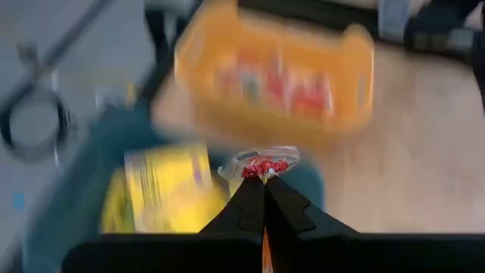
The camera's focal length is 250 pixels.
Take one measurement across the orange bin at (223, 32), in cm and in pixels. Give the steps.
Physical size ≈ 20.2 cm
Edges: (175, 56), (372, 95)
Size in pixels = √((372 − 175)² + (95 − 56)²) = 201 px
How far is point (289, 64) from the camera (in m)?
0.352
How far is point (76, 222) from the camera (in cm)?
20.3
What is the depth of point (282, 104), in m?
0.322
